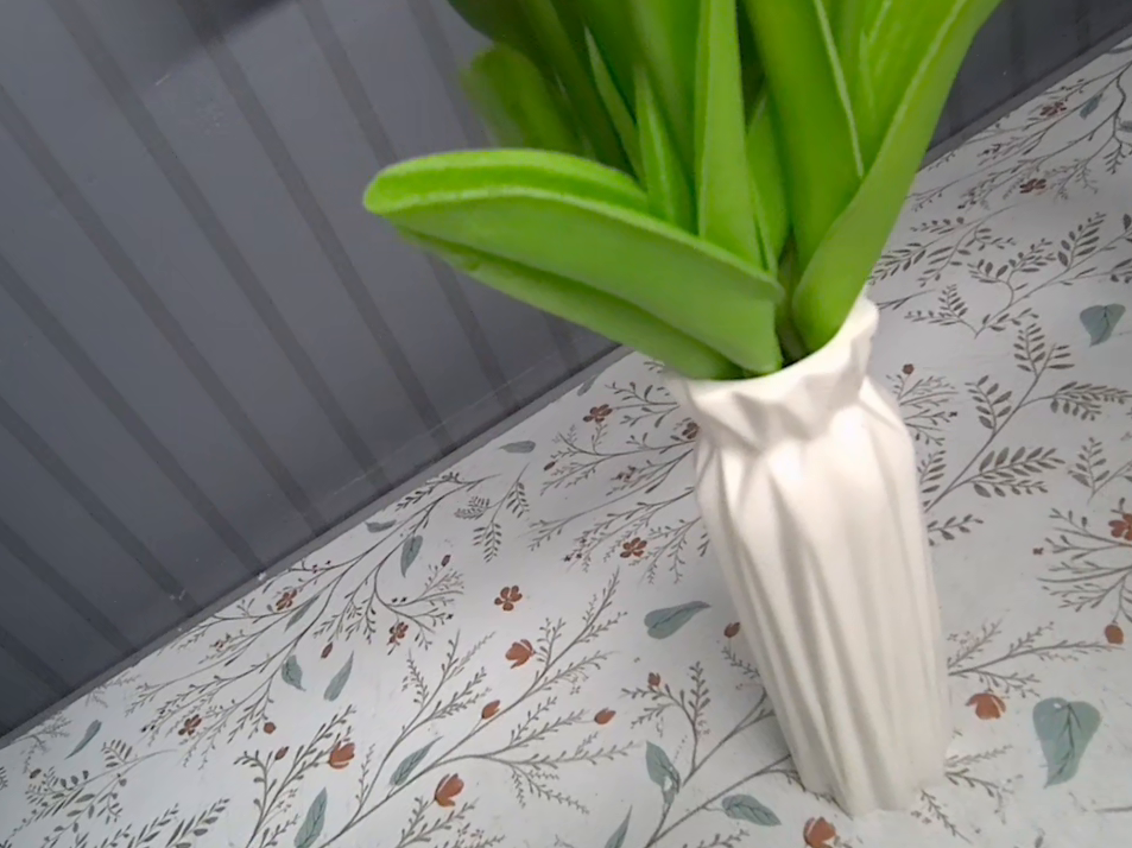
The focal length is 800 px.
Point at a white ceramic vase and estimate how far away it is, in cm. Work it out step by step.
Position in the image: (809, 456)
Edge pixels: (734, 592), (927, 541)
Size in the image = √((927 − 734)² + (592 − 541)²) = 200 px
Real size ≈ 5.3 cm
Distance from the camera = focal length × real size ÷ size in the image = 800 × 5.3 ÷ 200 = 21.2 cm
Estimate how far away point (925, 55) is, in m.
0.140
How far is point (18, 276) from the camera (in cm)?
46.3
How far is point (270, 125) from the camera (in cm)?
46.5
